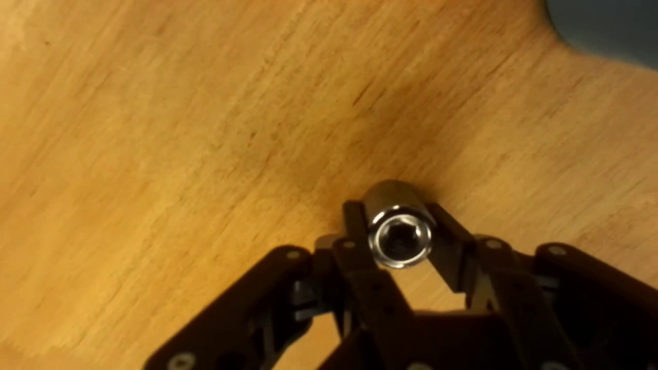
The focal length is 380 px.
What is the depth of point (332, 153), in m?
0.164
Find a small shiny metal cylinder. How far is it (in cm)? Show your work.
Pixel: (401, 221)
Edge pixels: (368, 228), (432, 217)
Apparent size = sqrt((432 - 368)^2 + (228 - 217)^2) = 65 px
Physical size ≈ 2.4 cm
Distance = focal length * physical size / apparent size = 380 * 2.4 / 65 = 14.0 cm
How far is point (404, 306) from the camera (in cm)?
8.9
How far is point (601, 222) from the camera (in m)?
0.171
